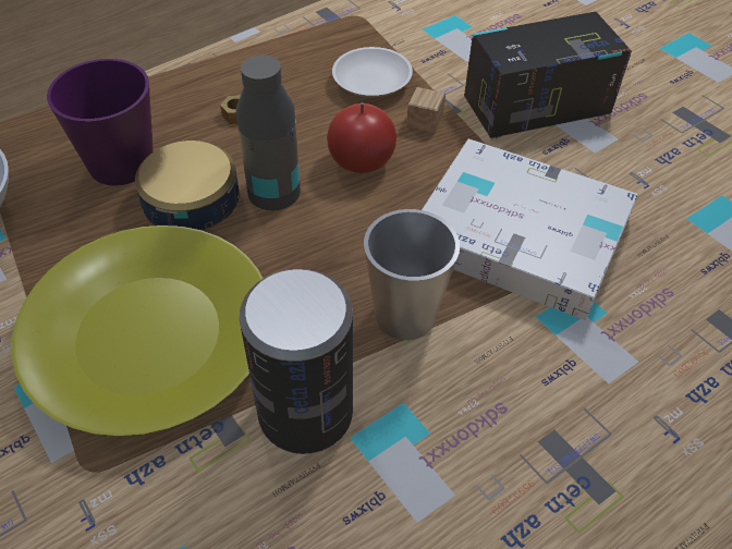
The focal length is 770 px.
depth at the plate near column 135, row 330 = 57.3 cm.
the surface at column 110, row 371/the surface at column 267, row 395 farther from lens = The surface at column 110, row 371.
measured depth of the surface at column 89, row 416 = 51.2 cm.
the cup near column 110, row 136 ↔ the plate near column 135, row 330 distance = 16.8 cm.
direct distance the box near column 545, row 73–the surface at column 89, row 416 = 47.0 cm.
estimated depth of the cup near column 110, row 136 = 62.5 cm.
